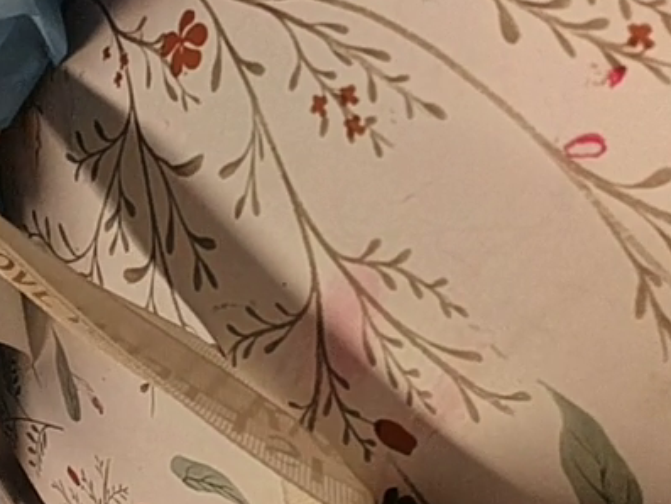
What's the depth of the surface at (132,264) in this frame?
13.7 cm.
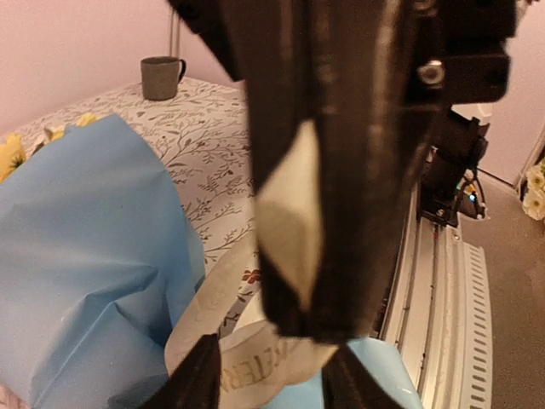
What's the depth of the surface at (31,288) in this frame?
12.4 cm.
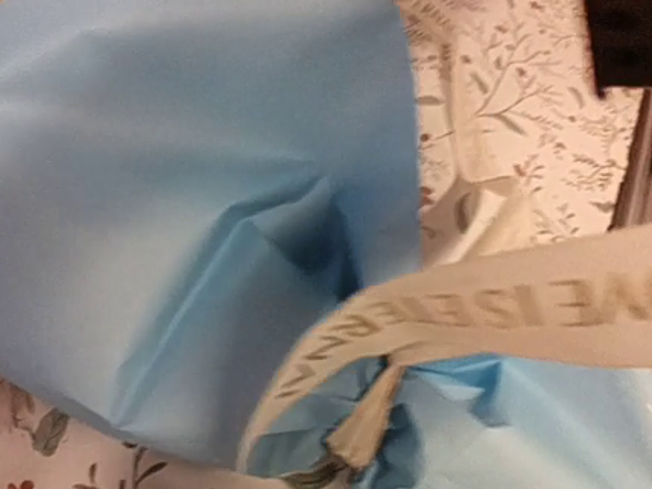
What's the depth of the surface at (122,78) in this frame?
14.6 cm.
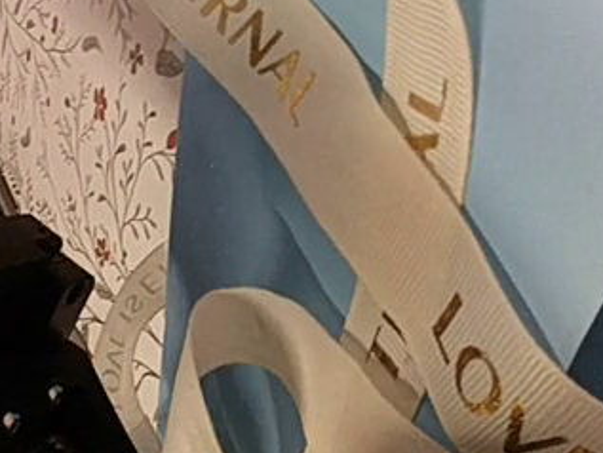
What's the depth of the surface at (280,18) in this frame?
16.3 cm.
